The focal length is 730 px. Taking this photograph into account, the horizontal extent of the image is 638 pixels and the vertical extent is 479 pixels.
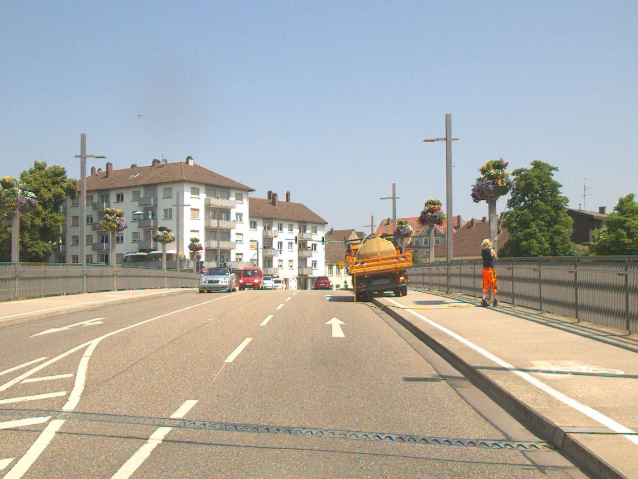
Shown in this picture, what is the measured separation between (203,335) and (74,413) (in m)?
7.55

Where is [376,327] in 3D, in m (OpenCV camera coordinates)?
(1.32, 1.92, 16.74)

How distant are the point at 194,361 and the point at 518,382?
15.8 ft

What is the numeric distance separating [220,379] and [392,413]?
8.62 feet

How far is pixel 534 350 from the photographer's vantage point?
11.0 metres

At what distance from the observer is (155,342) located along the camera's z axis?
43.5ft

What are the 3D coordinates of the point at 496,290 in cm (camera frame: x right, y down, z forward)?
(499, 136, 2070)

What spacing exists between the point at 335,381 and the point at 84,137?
27243 millimetres

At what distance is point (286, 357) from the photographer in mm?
11425

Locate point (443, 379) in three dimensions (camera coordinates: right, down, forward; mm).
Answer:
(1613, 1727, 9481)

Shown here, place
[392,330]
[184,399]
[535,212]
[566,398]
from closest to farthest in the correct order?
[566,398] → [184,399] → [392,330] → [535,212]

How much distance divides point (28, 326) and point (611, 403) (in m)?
14.5

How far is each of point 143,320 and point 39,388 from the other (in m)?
10.1

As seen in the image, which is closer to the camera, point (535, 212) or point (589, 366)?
point (589, 366)

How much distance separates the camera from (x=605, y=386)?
798cm

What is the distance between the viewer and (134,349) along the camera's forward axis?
12.3 metres

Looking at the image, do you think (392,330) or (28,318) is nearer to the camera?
(392,330)

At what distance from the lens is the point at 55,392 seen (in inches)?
327

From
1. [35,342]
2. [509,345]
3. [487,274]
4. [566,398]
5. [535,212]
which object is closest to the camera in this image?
[566,398]

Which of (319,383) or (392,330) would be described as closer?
(319,383)

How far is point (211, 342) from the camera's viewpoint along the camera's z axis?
13.3m

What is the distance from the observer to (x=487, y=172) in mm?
21849

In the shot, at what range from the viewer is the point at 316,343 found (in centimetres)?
1325
